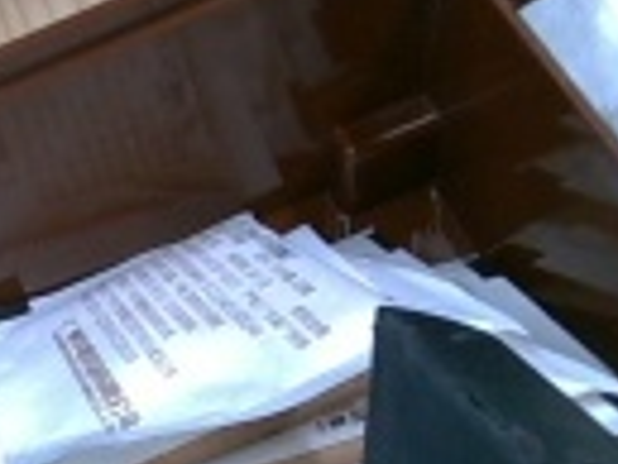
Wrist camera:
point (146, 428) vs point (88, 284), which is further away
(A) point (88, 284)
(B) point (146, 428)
(A) point (88, 284)
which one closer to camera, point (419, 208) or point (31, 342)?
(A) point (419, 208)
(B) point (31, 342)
(B) point (31, 342)
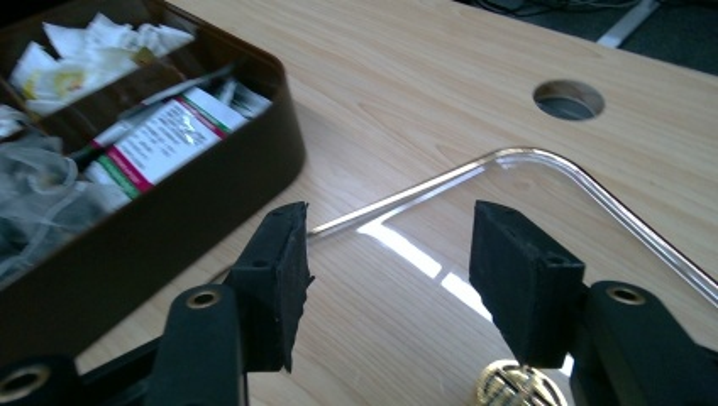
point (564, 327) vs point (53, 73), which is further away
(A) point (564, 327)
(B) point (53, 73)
(B) point (53, 73)
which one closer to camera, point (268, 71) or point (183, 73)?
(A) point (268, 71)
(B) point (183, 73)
(A) point (268, 71)
